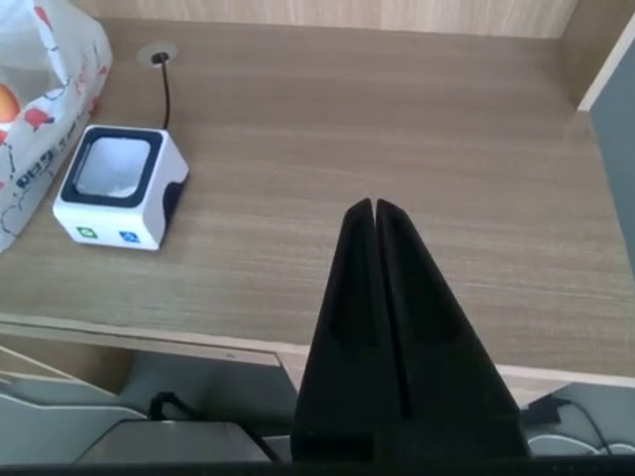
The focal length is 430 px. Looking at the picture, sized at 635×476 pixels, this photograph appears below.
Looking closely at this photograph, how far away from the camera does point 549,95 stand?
0.529m

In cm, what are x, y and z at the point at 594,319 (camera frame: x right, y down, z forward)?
(25.6, 7.5, 38.6)

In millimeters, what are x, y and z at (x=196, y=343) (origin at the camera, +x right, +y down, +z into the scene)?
(-108, 95, 394)

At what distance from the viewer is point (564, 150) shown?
0.485 meters

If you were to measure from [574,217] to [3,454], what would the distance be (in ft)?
4.020

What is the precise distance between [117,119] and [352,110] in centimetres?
29.2

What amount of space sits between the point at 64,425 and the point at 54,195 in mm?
776

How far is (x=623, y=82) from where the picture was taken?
5.184ft

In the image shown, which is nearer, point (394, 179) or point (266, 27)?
point (394, 179)

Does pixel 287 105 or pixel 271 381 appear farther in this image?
pixel 271 381

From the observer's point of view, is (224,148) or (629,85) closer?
(224,148)

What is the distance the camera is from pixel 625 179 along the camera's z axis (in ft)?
4.421

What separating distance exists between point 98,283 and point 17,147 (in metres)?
0.154

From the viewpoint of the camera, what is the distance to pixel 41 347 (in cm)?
82.4

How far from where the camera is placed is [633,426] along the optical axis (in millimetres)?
972

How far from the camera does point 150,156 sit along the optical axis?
424 millimetres

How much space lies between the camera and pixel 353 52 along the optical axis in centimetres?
59.8

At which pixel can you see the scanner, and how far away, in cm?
(121,185), 41.3 cm
